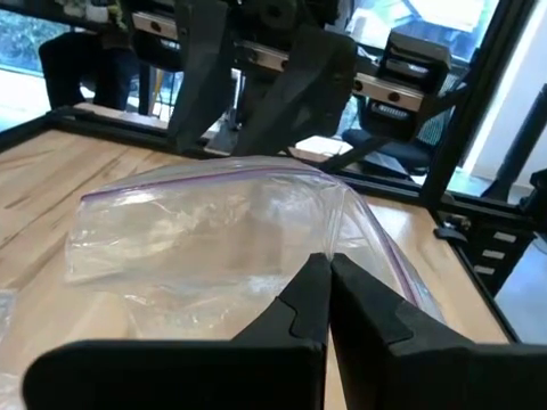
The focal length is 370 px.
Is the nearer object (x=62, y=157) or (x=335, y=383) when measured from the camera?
(x=335, y=383)

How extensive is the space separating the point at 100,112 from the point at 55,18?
4.559 ft

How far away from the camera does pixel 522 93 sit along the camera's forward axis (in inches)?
107.76

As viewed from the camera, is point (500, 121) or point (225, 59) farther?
point (500, 121)

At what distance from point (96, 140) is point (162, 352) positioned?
0.75 metres

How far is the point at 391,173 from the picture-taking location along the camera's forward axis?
0.76 meters

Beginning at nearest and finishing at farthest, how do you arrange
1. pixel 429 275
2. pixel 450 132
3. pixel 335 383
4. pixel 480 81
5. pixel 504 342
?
pixel 335 383, pixel 504 342, pixel 429 275, pixel 480 81, pixel 450 132

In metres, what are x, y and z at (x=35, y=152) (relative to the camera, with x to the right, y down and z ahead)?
(-0.386, -0.086, 0.621)

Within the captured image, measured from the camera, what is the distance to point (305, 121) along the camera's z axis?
0.20 m

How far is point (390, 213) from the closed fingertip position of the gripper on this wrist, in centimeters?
58.5

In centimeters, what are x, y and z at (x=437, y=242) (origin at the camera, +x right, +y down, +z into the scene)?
(27.1, 6.1, 59.5)

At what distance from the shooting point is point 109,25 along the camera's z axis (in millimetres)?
1818

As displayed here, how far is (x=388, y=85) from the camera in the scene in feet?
0.64

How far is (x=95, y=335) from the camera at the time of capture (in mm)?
333

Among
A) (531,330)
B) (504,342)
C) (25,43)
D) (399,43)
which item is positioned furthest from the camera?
(25,43)

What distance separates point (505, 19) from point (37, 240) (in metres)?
0.73

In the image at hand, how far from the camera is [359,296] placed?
75 millimetres

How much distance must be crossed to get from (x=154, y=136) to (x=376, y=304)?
0.73 metres

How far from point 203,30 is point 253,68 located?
0.04m

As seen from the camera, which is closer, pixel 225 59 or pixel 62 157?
pixel 225 59

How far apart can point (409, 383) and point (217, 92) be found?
0.18 m

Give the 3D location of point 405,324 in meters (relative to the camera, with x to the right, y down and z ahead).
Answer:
(0.023, 0.021, 0.062)

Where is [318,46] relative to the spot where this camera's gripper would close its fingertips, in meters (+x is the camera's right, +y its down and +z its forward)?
(0.005, -0.096, 0.067)

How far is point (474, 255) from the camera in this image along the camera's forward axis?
29.22 inches

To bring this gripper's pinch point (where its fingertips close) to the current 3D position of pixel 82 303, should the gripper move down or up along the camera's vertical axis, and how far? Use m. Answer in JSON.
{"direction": "down", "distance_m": 0.074}

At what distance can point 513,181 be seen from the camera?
9.112 feet

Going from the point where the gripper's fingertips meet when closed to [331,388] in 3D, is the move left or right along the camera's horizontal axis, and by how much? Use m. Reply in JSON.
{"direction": "right", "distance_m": 0.035}
